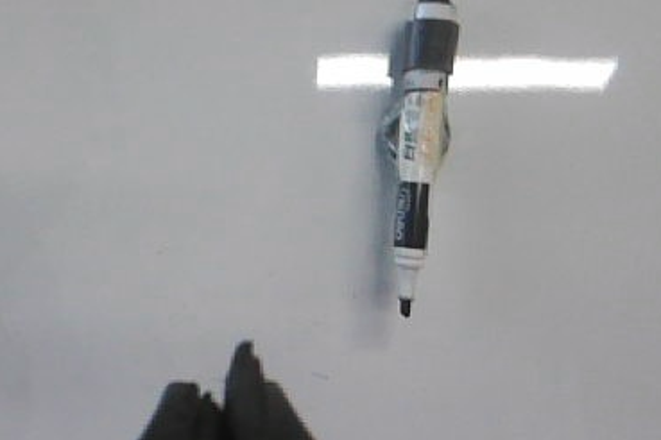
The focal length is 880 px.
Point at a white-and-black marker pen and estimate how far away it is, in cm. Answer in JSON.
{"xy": [430, 38], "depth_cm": 36.6}
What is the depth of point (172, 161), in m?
0.404
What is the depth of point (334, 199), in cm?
40.4
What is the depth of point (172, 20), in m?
0.398
